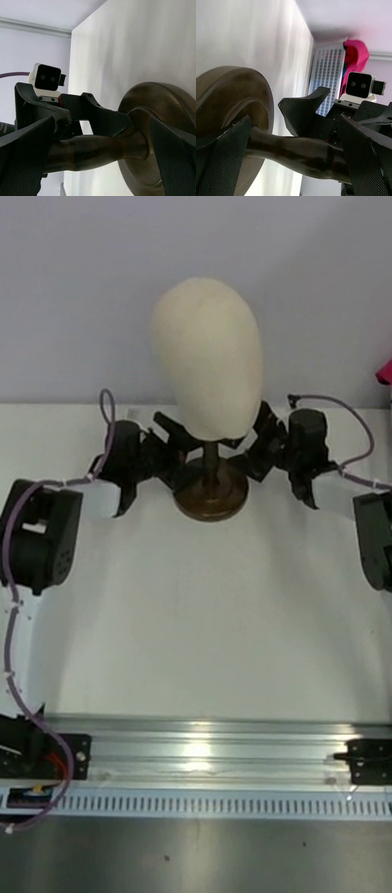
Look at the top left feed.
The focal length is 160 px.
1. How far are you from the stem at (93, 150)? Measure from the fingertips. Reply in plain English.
The straight-line distance between the gripper tips and the stem at (93, 150) is 38 millimetres.
